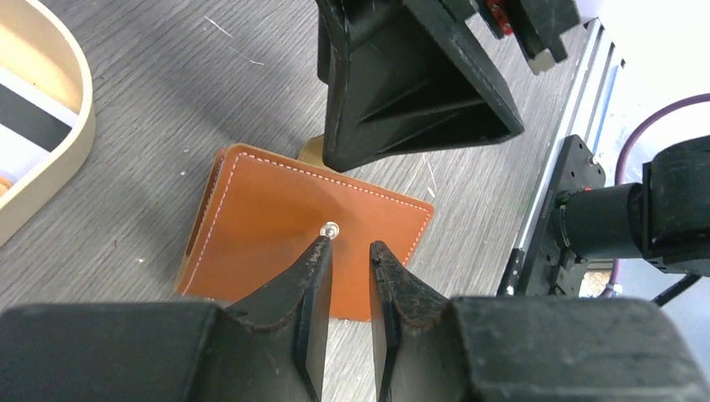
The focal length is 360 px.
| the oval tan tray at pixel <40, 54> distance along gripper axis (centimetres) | 5.7 |
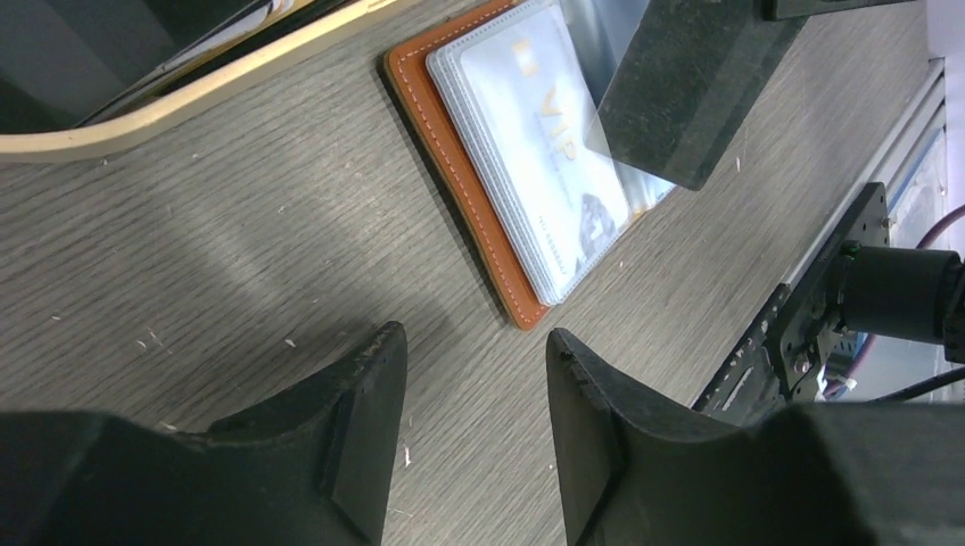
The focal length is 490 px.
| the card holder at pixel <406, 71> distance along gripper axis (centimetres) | 5.6 |
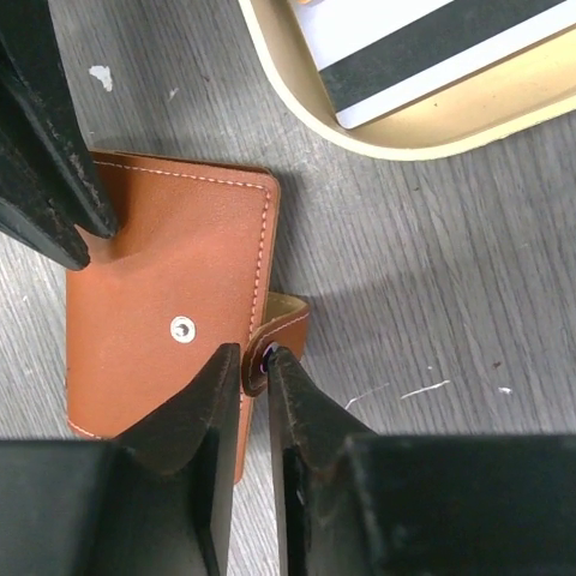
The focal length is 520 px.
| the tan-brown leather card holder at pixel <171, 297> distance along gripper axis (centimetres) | 2.6 |
